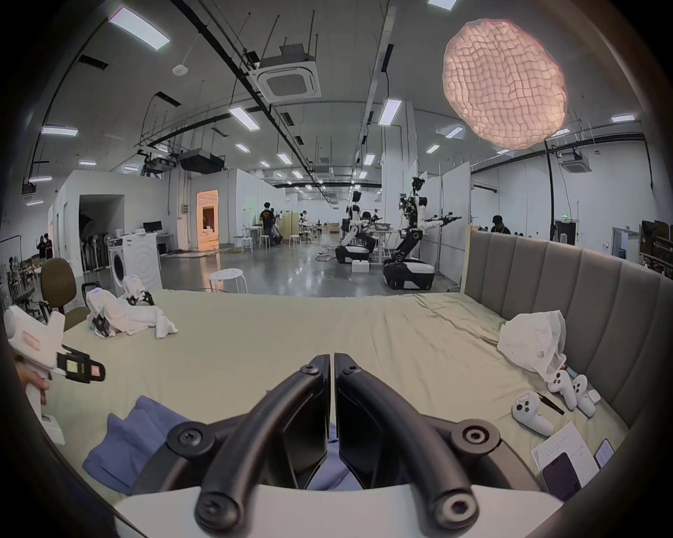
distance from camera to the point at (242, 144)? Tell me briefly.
From the viewpoint of this photo, the point at (242, 144) is 571 centimeters away.
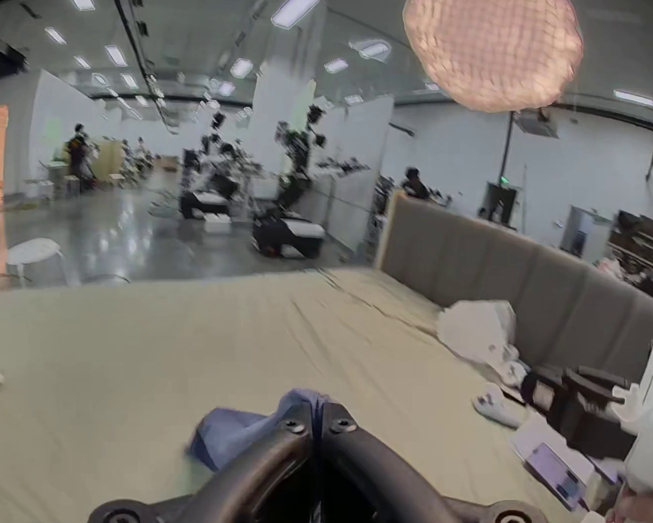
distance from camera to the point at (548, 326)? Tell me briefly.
From the viewpoint of this photo, the point at (548, 326) is 65 centimeters away.
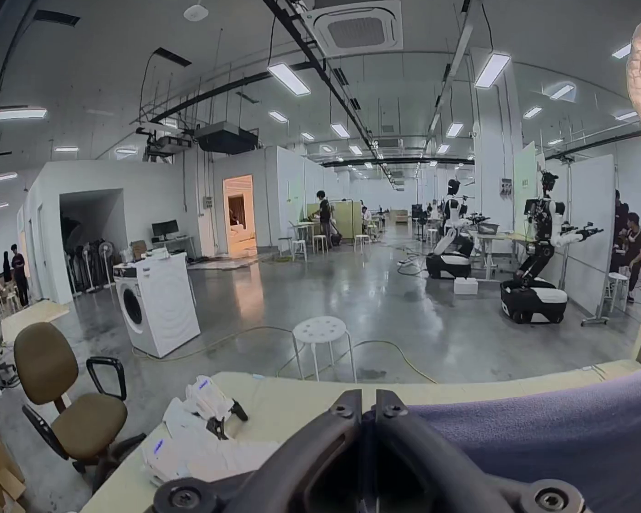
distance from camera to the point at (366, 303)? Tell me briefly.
From the viewpoint of this photo, the point at (366, 303) is 306 centimeters away.
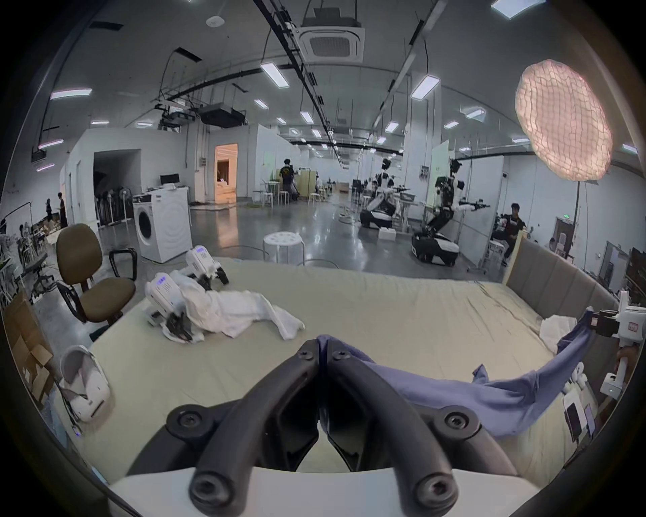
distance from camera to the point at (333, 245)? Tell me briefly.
From the viewpoint of this photo, the point at (333, 245) is 286 centimeters away.
